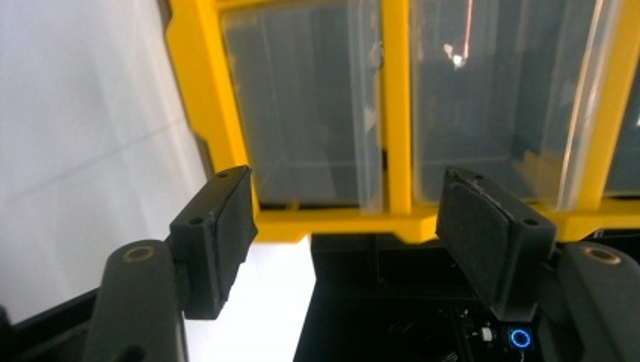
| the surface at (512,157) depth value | 0.170 meters. |
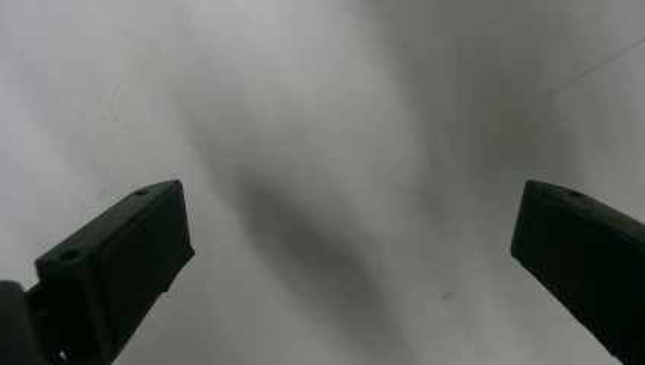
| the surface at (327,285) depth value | 0.132 meters. |
